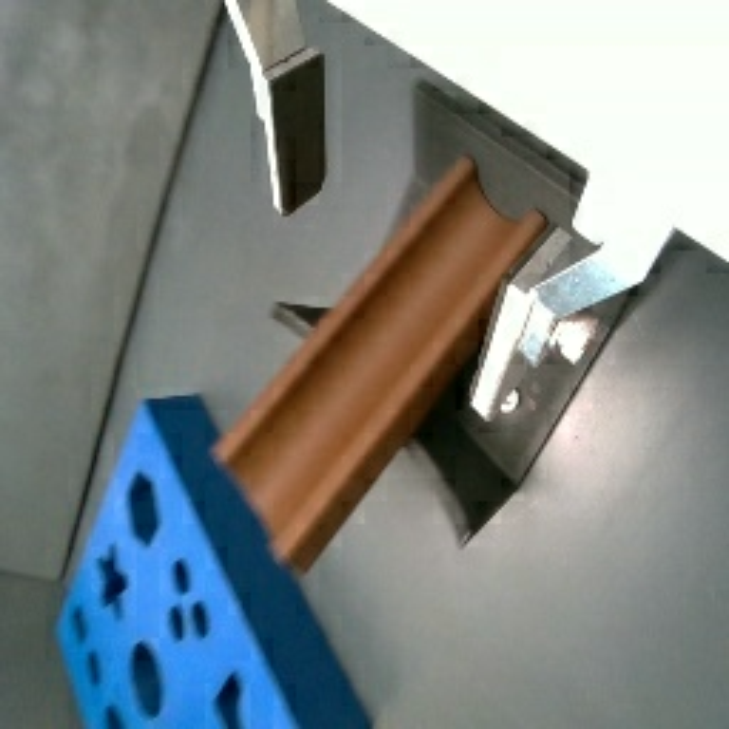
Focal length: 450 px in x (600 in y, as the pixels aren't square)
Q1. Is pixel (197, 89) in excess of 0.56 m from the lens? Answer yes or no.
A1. no

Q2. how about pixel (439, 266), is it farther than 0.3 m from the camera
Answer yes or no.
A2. no

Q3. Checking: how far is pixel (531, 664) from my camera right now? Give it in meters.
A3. about 0.226 m

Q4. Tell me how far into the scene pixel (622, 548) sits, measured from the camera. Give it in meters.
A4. about 0.202 m

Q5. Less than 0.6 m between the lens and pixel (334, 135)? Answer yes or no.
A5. yes

